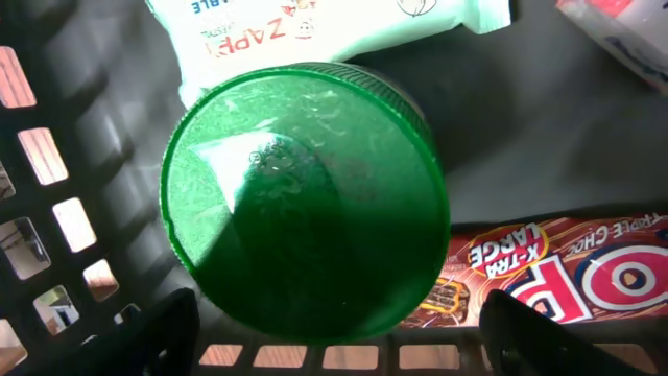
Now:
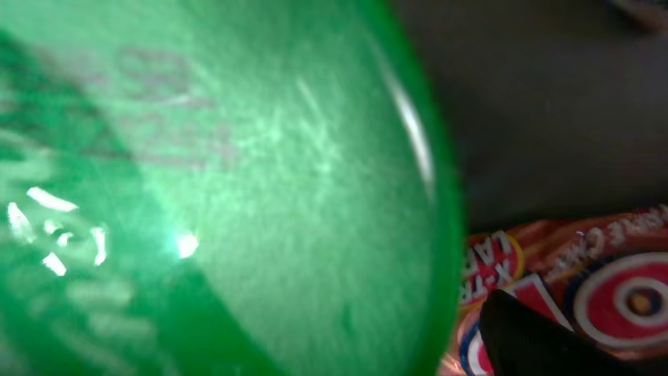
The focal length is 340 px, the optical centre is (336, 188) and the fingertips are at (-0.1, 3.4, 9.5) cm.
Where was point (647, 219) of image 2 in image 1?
[642, 223]
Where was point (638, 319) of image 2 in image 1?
[627, 290]
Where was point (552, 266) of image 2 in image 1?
[569, 251]
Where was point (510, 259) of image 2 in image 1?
[539, 244]
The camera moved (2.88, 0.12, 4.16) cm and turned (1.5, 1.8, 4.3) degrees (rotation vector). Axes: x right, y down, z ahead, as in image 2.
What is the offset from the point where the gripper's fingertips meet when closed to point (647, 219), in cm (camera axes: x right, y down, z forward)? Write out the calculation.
Match in image 1: (642, 223)
Lens distortion: small, but the point shifts too little to triangulate reliably
Depth ≈ 9.2 cm
Right of the camera = (x − centre x) × depth ÷ focal length = (647 − 336) × 9.2 ÷ 340 = 8.4 cm
Down from the camera = (y − centre y) × depth ÷ focal length = (219 − 188) × 9.2 ÷ 340 = 0.8 cm
Offset = (right, down, depth) − fingertips = (8.4, 0.8, 9.2) − (-0.1, 3.4, 9.5) = (8.5, -2.6, -0.3) cm
Is that point where the fingertips would close? no
